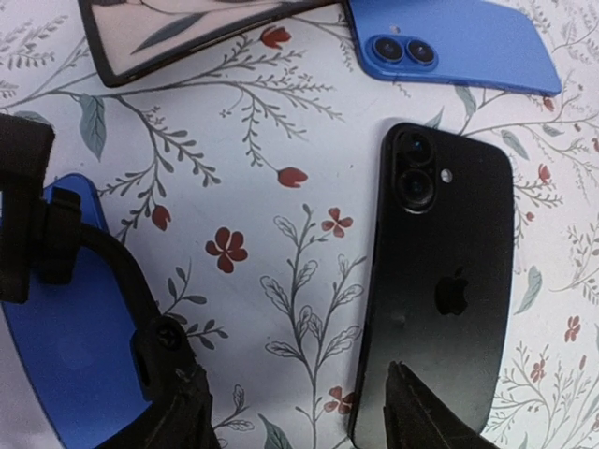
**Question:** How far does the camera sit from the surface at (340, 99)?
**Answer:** Around 13.8 cm

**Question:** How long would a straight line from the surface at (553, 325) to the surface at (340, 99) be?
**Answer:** Around 16.8 cm

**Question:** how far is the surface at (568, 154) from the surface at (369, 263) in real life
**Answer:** Around 15.4 cm

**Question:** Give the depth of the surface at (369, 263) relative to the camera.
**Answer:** Around 12.8 cm

